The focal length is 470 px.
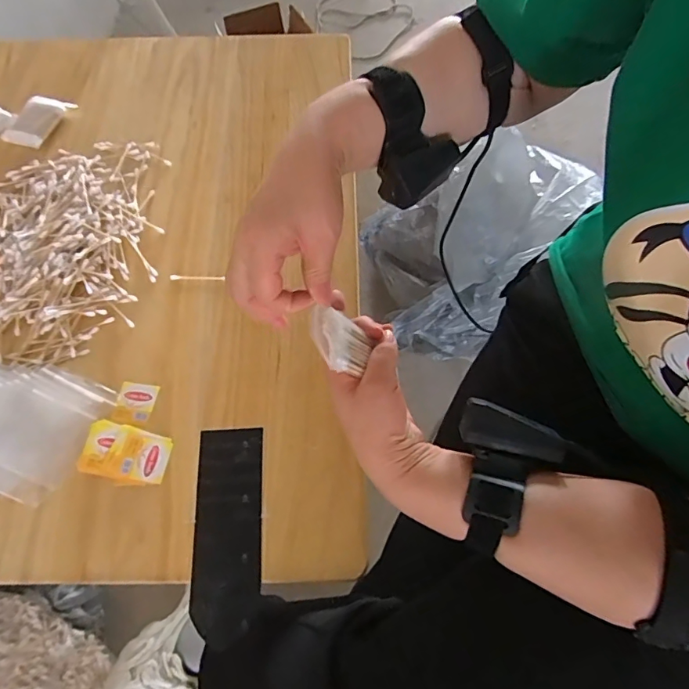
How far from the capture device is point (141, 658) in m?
0.612

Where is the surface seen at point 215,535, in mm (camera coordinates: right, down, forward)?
(-116, 172, 422)

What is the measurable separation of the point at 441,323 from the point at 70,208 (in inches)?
26.64

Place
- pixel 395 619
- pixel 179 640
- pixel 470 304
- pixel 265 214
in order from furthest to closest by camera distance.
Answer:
1. pixel 470 304
2. pixel 179 640
3. pixel 395 619
4. pixel 265 214

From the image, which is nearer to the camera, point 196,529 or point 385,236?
point 196,529

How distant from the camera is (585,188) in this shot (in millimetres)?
1002

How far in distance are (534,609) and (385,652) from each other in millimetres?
117

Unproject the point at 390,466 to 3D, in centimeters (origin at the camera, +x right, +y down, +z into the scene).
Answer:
(3.3, 8.8, 33.7)

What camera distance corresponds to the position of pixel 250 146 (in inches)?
24.98

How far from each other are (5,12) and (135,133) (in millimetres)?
1208

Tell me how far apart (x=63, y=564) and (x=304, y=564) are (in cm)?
21.3

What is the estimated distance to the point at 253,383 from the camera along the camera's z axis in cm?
48.6

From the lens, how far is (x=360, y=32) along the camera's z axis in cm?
152.2

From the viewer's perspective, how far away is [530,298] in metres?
0.454

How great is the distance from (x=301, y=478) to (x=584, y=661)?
25.7cm

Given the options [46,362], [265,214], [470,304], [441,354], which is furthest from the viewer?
[441,354]

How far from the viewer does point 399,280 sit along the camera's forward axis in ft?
3.371

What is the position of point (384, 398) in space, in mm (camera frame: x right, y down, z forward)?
(29, 39, 338)

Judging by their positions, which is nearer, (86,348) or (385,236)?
(86,348)

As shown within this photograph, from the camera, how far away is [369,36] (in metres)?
1.510

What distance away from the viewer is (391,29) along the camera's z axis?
60.38 inches

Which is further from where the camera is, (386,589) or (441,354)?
(441,354)

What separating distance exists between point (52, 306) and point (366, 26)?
1490 millimetres
